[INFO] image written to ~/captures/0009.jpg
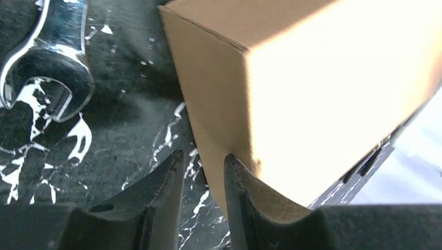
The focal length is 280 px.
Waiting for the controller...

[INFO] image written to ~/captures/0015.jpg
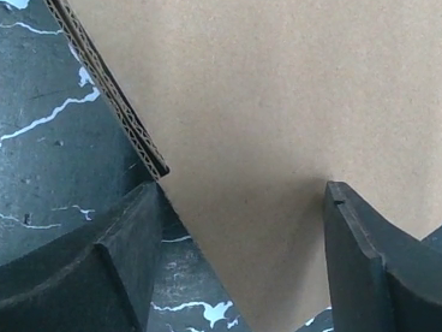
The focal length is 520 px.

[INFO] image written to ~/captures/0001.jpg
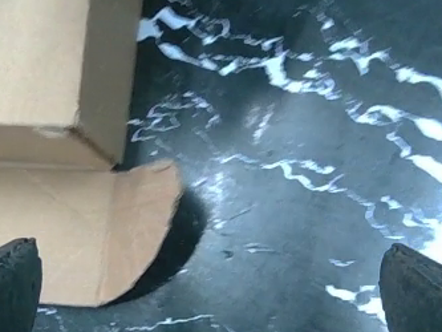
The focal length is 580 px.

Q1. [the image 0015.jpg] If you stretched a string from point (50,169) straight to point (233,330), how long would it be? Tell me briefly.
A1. Looks like 9.6 centimetres.

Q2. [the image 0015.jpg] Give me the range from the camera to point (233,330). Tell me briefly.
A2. Around 21.7 centimetres.

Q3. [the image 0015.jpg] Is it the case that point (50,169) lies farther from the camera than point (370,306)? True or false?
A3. true

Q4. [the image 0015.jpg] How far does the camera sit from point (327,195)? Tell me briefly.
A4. Somewhere near 13.3 centimetres.

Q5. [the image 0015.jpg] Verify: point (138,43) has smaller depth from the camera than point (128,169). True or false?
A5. true

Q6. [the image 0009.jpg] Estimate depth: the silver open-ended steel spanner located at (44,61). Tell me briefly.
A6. It's 10.2 centimetres away.

